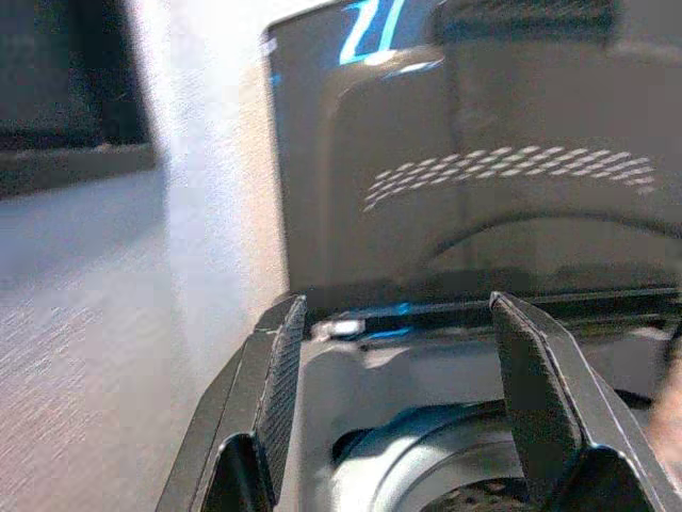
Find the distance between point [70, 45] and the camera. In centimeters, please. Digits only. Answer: 39.6
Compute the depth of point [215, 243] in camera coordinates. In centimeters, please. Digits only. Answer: 54.5
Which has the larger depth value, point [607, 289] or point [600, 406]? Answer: point [607, 289]
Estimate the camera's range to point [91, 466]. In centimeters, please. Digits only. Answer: 32.5
